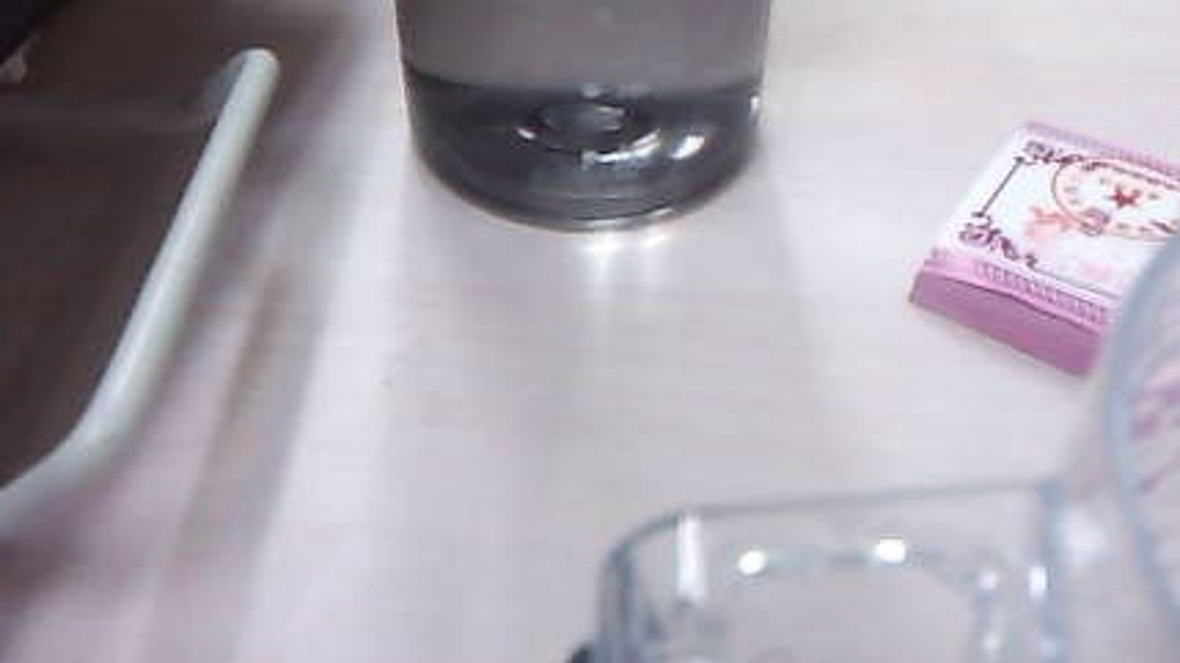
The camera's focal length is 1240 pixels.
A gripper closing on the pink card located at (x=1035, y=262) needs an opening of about 3.5 centimeters.
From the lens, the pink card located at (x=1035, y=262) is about 22.1 centimeters away.
